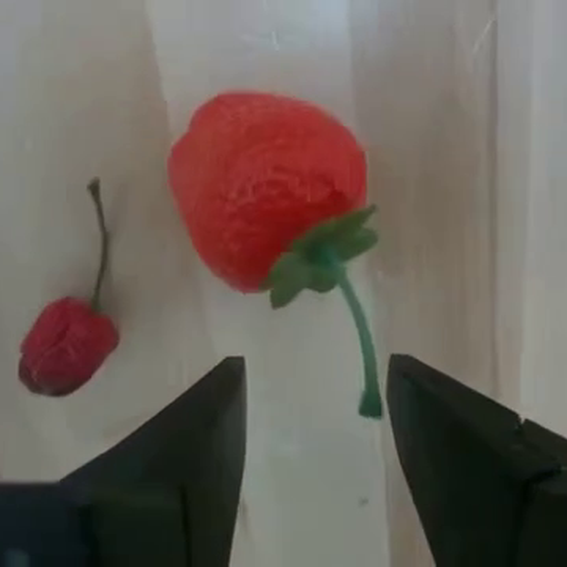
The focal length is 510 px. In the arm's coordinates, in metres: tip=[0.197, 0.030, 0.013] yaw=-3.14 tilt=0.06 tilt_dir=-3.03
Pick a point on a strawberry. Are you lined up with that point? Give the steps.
Strawberry: pixel (268, 189)
Going straight down, the gripper lands at: (302, 319)
Error right in the picture: about -0.011 m
Error up in the picture: about 0.041 m
Picture right, in the arm's axes = (cos(yaw), sin(yaw)) = (cos(-3.14), sin(-3.14)) = (-1.000, -0.002)
Picture up, in the arm's axes = (-sin(yaw), cos(yaw)) = (0.002, -1.000)
Move = error right * picture right + error up * picture up = -0.011 * (-1.000, -0.002) + 0.041 * (0.002, -1.000) = (0.011, -0.041) m
New position = tip + move = (0.197, 0.030) + (0.011, -0.041) = (0.208, -0.011) m
Length of the move = sqrt(0.011^2 + (-0.041)^2) = 0.042 m
Lined up (within 0.02 m)? 0.042 >= 0.02, so no
